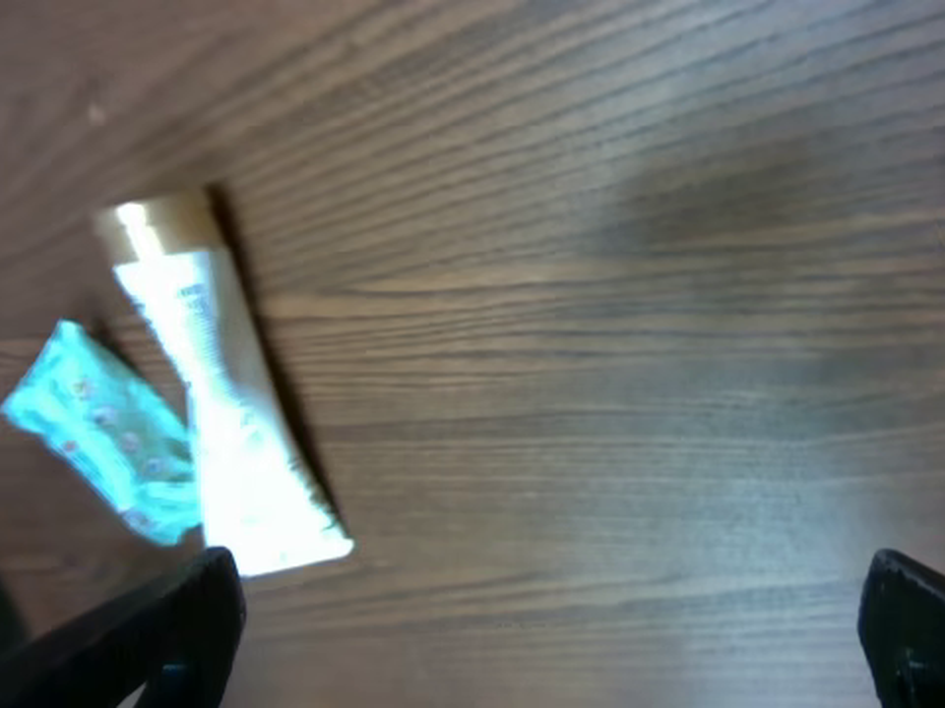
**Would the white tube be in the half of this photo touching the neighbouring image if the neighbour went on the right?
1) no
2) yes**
1) no

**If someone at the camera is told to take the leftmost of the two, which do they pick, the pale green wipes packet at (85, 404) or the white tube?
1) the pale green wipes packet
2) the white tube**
1) the pale green wipes packet

